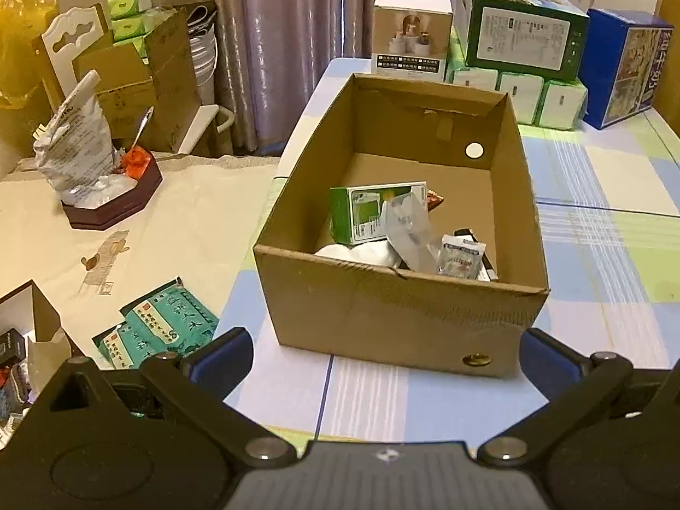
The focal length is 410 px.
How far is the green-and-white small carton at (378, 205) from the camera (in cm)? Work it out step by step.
Actual size ≈ 5.5 cm
Edges: (377, 185), (380, 238)
Size in pixels = √((380 − 377)² + (238 − 185)²) = 53 px
Depth = focal length × actual size ÷ size in pixels = 410 × 5.5 ÷ 53 = 42.5 cm
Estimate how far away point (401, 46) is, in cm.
66.0
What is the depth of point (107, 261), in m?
0.78
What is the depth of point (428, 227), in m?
0.47
